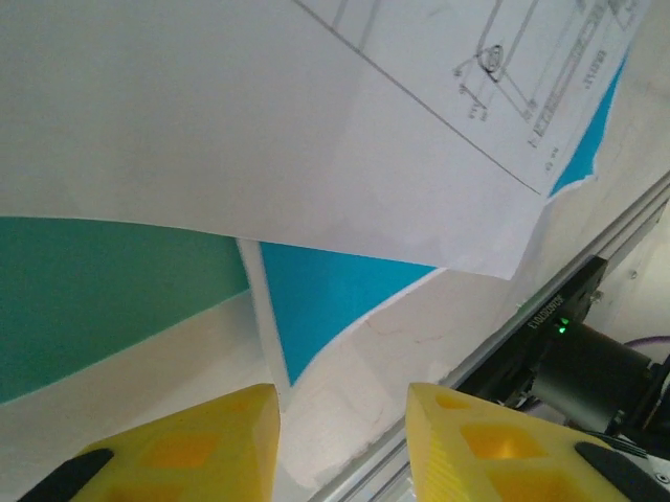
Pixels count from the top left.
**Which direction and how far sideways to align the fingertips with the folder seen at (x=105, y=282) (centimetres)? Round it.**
Left: 4 cm.

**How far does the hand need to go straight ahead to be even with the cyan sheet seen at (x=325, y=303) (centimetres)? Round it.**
3 cm.

